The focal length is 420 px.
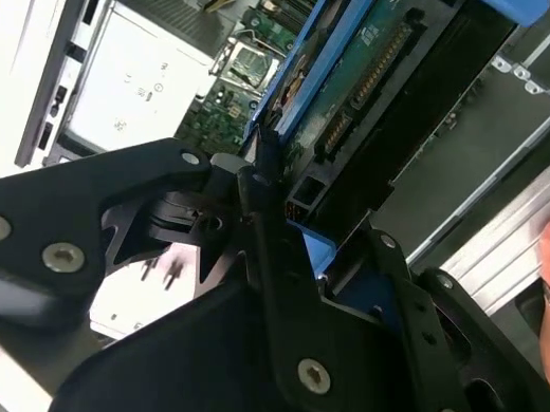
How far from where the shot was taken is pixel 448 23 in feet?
0.308

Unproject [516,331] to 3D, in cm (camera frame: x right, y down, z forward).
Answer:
(42.6, 22.1, 74.0)

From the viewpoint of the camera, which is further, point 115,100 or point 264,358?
point 115,100

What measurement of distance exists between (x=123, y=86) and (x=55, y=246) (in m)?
0.275

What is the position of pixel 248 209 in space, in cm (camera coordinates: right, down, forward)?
(-0.6, 0.1, 10.0)

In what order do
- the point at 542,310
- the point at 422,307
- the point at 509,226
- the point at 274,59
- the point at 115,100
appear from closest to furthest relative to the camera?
the point at 422,307, the point at 115,100, the point at 274,59, the point at 509,226, the point at 542,310

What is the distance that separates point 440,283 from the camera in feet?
0.380

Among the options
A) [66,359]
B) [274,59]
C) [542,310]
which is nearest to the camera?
[66,359]

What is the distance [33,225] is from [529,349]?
0.898 meters

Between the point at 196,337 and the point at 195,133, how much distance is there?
0.436 metres

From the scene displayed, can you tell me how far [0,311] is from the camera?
0.207 feet

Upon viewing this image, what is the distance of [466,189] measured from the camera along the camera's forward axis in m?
0.360

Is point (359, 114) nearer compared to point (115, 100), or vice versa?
point (359, 114)

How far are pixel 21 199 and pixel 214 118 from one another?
41.3 cm

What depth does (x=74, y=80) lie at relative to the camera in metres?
0.303

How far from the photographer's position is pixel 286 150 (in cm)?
14.0

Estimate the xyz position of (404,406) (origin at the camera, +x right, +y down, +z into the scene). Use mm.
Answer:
(22, 34, 73)

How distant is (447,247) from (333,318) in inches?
12.31

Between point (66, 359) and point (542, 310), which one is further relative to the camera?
point (542, 310)

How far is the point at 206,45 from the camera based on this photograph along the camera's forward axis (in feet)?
1.030

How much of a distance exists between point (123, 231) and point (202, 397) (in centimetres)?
4.7

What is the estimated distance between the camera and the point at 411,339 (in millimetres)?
83

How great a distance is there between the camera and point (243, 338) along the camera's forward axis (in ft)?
0.241
